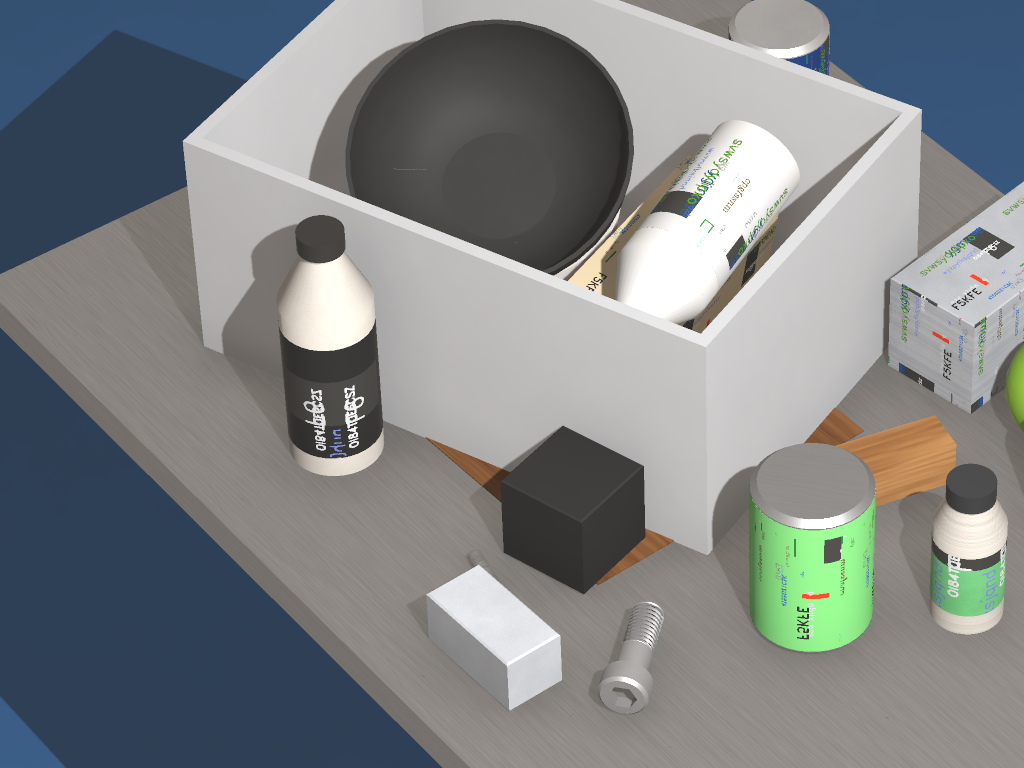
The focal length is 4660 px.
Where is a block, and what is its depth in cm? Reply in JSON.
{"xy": [906, 458], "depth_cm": 286.5}
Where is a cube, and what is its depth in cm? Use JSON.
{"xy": [573, 509], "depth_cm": 279.6}
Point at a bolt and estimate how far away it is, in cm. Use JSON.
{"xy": [633, 662], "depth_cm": 274.4}
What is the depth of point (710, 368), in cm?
275.7
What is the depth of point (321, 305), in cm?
283.2
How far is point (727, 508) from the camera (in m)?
2.854
